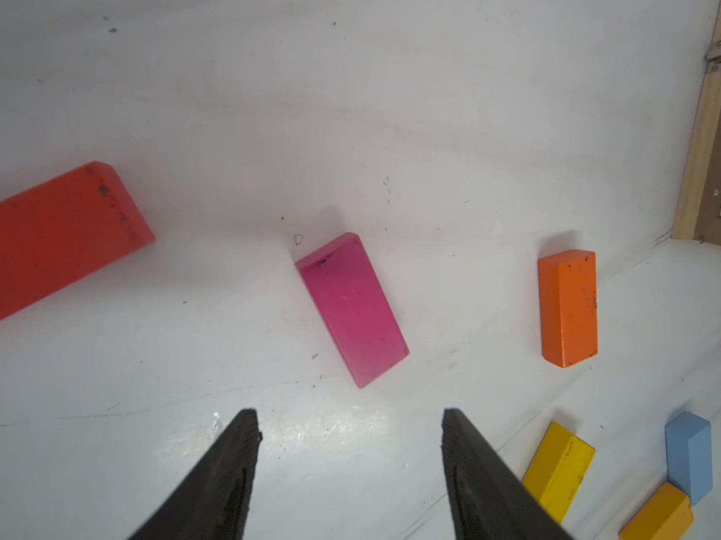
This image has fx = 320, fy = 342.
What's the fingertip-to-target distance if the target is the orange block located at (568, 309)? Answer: 15.2 cm
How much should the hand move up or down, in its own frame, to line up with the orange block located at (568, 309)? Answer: Down: 2.3 cm
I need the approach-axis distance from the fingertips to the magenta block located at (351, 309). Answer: 4.9 cm
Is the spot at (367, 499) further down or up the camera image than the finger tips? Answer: Down
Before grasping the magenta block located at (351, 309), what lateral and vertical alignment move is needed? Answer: Left: 0.0 cm and up: 0.4 cm
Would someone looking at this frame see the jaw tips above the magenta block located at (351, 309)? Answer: No
